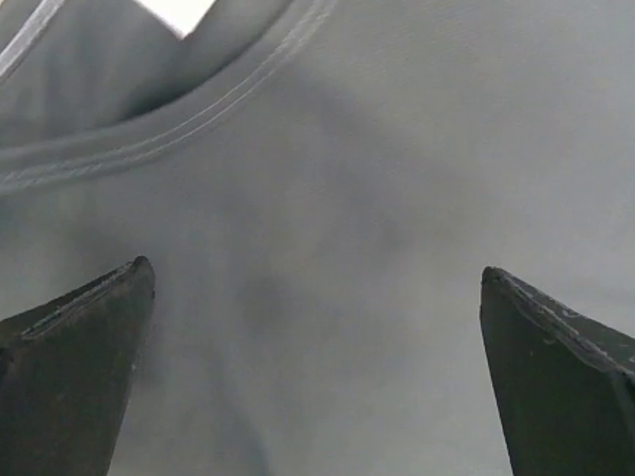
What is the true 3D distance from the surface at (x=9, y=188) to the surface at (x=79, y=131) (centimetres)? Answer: Roughly 2.4 cm.
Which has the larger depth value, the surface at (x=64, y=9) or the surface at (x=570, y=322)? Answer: My answer is the surface at (x=64, y=9).
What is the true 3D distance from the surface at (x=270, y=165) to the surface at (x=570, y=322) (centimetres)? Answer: I'd say 10.5 cm.
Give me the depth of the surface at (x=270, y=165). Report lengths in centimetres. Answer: Roughly 17.9 cm from the viewpoint.
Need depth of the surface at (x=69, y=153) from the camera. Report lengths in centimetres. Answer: Roughly 15.8 cm.
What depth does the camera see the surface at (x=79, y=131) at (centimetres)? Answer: The depth is 15.7 cm.
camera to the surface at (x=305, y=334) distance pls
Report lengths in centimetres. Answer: I'd estimate 20.9 cm.
